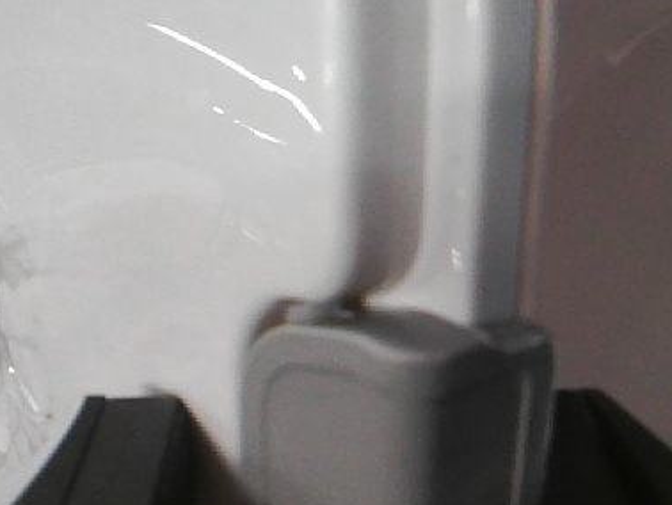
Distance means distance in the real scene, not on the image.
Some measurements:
Q1. How far do you reckon the point at column 175, row 322 is from the point at column 639, row 491? No need to be exact.
A1. approximately 5 centimetres

Q2. Tell me the distance from the viewpoint to the point at column 360, row 322. No need to be exact.
A2. approximately 9 centimetres

Q3. Judge whether the point at column 191, row 347 lies more than 7.1 centimetres away from the camera. True or false?
A3. true

Q4. Distance of the point at column 603, row 208 from the lens? No need to be exact.
A4. approximately 10 centimetres

Q5. Estimate the camera's range to the point at column 175, row 322. No need to be exact.
A5. approximately 11 centimetres

